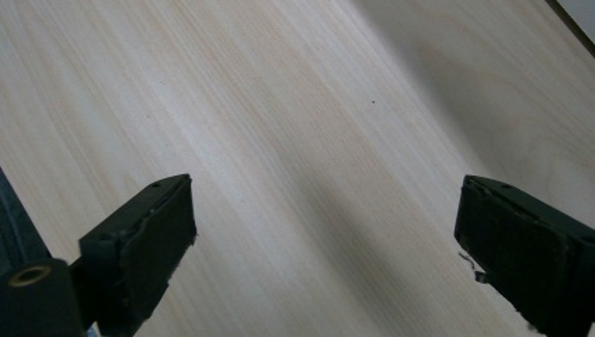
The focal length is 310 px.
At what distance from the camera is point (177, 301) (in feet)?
0.56

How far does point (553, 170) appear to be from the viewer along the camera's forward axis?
15.1 cm

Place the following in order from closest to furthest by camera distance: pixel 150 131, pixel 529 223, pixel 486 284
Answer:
pixel 529 223, pixel 486 284, pixel 150 131

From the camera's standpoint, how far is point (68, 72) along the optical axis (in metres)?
0.19

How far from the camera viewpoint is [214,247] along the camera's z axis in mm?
169

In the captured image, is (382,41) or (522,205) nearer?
(522,205)

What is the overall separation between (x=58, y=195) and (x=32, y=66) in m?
0.08

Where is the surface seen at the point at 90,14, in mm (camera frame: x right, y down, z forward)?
(-129, -96, 189)

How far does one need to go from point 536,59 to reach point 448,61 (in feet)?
0.14

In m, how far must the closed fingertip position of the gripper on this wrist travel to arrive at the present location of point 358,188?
0.06

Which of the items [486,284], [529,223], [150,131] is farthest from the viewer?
[150,131]

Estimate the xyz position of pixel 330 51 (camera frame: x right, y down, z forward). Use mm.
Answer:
(19, -65, 169)

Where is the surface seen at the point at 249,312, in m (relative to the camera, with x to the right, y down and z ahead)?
(-0.026, 0.078, 0.164)

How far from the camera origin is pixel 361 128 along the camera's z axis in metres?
0.16

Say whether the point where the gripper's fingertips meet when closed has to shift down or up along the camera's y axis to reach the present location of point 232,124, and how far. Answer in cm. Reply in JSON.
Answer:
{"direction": "up", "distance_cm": 3.1}

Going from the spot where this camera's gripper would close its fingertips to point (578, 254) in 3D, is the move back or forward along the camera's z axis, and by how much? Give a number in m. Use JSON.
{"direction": "back", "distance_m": 0.054}

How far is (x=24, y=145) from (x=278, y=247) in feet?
0.56

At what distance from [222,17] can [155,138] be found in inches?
3.20

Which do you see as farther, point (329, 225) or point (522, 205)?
point (329, 225)

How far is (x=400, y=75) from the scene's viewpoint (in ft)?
0.54

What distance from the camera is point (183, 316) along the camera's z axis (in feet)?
0.55

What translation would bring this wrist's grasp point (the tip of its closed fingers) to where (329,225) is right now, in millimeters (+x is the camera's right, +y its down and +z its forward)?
(8, 24, 50)

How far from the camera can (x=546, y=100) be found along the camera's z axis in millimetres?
154

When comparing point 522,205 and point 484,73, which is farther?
point 484,73

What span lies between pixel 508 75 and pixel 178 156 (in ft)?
0.60

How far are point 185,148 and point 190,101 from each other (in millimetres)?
27

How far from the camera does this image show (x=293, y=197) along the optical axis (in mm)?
166
